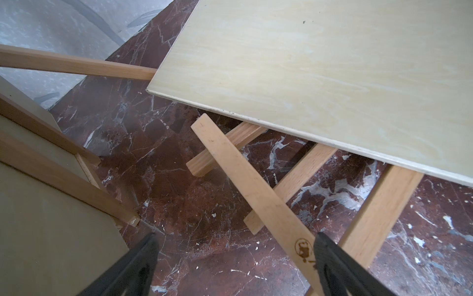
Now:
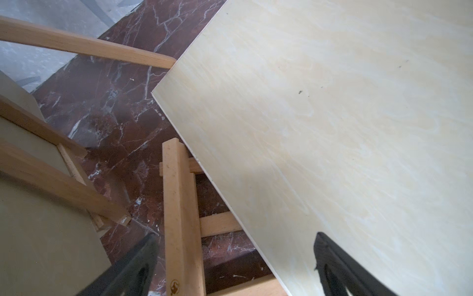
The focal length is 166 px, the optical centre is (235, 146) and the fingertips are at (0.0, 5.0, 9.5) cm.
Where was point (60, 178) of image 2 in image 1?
[77, 181]
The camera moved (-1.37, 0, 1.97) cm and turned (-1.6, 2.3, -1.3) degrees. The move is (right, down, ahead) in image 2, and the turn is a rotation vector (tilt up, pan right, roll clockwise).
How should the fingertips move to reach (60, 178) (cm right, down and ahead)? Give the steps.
Match in image 1: (77, 181)
Lens distortion: small
Without the rotation = (77, 181) rotated by (1.6, -2.3, 1.3) degrees = (64, 174)
Parallax in x = 64 − 60 = 4 px, too small to triangulate
Depth ≈ 16.4 cm
Right of the camera ≈ -17.3 cm
Down from the camera ≈ 2.9 cm
From the fingertips = (right, down, depth) − fingertips = (-17.3, 2.9, 16.4) − (0.0, 5.0, 9.5) = (-17.3, -2.1, 6.9) cm
Would closing now pinch that exact spot? no
